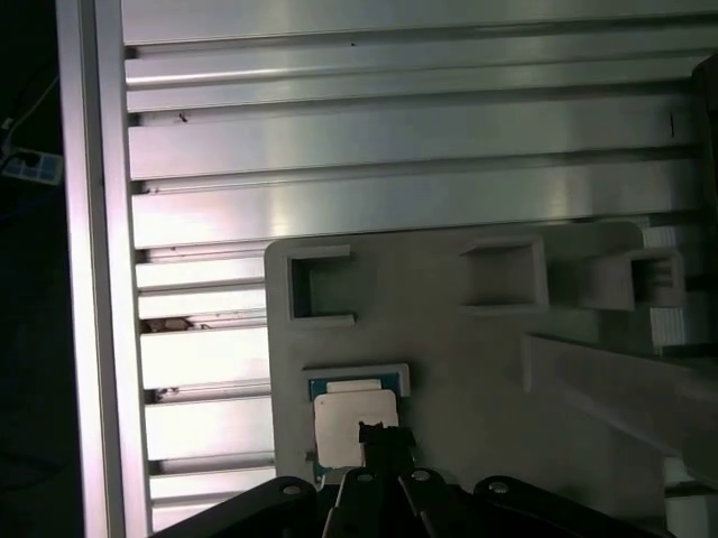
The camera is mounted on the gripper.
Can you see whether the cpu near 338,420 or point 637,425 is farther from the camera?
cpu near 338,420

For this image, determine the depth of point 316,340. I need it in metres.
0.246

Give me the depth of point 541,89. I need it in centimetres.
26.2

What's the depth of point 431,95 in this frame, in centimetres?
26.0

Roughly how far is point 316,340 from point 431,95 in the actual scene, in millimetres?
157

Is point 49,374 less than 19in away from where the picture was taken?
No.

